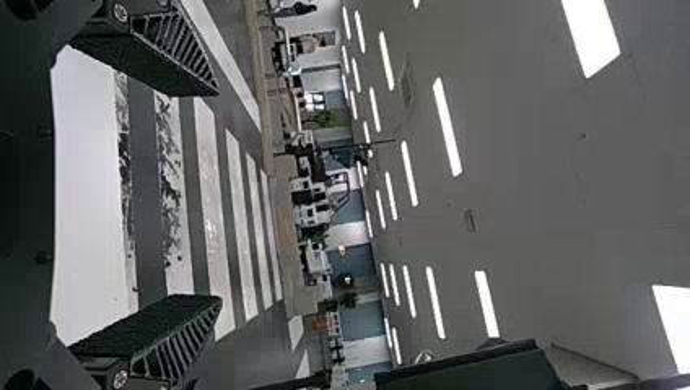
Operator: If I'm looking through this camera, how far away is the spot at pixel (379, 64)?
Robot: about 8.00 m
Operator: In three-dimensional space, how far apart are the spot at pixel (523, 314) and the spot at pixel (266, 265)?
Robot: about 3.47 m
Operator: What's the 3D distance the spot at pixel (397, 142) to the spot at pixel (152, 265)?
Robot: about 5.87 m
Operator: Please determine how far apart the spot at pixel (474, 221) and the spot at pixel (476, 85) are.
Robot: about 1.53 m
Operator: Tell me the distance from the camera to the spot at pixel (397, 142).
Robot: about 7.34 m
Operator: What is the depth value of the spot at pixel (476, 85)?
Robot: about 3.52 m
Operator: Is distance camera to the spot at pixel (152, 265) smaller than 2.9 m?
Robot: yes
Operator: Can you tell me which is farther away, the spot at pixel (266, 265) or the spot at pixel (523, 314)?
Robot: the spot at pixel (266, 265)
